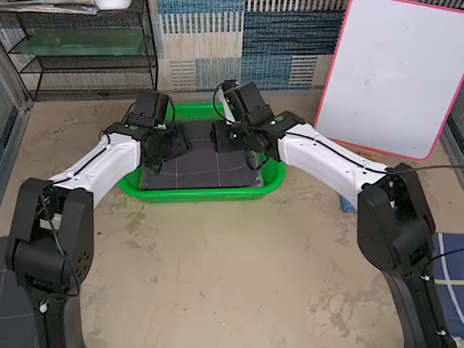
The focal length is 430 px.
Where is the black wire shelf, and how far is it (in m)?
(108, 54), 0.948 m
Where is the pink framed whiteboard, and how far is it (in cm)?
(400, 65), 94.0 cm
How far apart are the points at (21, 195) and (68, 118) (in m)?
0.68
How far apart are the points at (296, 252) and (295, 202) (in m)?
0.12
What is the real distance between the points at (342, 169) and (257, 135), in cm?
17.6
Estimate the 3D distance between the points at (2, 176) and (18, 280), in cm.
66.4
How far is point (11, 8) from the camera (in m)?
0.81
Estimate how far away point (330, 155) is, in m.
0.64
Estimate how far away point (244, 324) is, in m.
0.84
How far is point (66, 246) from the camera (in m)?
0.52
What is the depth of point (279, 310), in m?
0.85
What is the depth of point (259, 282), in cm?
89.0
